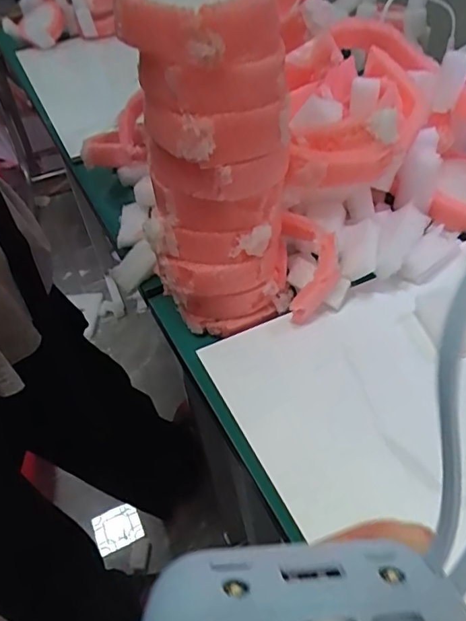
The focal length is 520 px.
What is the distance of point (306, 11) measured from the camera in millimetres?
432

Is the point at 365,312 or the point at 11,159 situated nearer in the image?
the point at 365,312

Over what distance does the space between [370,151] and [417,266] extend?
103mm

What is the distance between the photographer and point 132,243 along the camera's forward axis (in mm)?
527

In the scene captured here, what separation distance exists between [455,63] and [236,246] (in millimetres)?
294

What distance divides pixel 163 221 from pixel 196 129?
0.275 ft

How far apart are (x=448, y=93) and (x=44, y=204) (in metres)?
2.27

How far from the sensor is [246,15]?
1.021 ft

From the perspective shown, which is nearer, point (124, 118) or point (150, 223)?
point (150, 223)

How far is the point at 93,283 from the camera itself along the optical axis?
182.3cm

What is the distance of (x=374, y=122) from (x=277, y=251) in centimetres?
12.7

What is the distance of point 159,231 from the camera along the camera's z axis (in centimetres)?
39.5

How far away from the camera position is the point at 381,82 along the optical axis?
46.6 cm

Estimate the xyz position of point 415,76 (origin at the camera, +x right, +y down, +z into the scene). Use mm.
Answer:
(179, -229, 518)

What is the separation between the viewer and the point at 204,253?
0.40m

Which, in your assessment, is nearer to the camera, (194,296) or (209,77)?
(209,77)

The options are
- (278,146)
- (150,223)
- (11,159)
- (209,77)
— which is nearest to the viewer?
(209,77)

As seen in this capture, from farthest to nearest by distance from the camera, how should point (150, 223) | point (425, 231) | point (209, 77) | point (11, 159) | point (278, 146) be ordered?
point (11, 159), point (425, 231), point (150, 223), point (278, 146), point (209, 77)

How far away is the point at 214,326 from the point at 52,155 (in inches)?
77.71

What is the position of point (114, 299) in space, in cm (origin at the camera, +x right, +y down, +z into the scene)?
(-36.8, -3.4, 164.2)

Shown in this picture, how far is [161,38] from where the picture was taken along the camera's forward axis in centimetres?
30.5

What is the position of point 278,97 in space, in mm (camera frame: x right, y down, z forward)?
(29, -136, 342)

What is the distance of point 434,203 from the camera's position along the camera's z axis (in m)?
0.49
